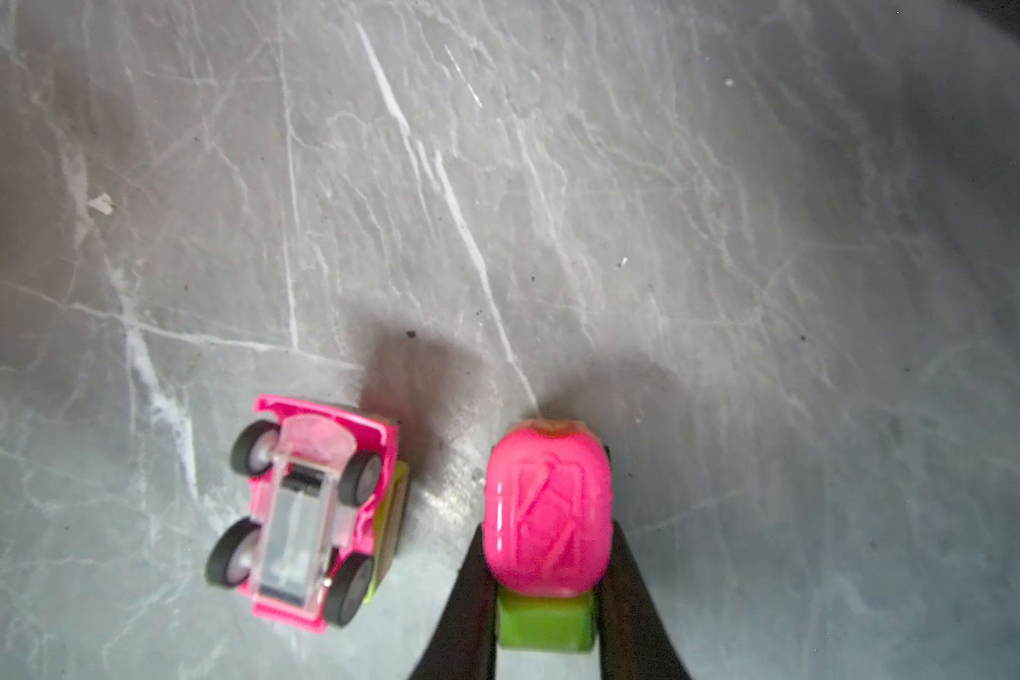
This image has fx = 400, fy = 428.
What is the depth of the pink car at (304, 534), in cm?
8.3
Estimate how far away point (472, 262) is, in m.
0.111
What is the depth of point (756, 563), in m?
0.108
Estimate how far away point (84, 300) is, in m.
0.118
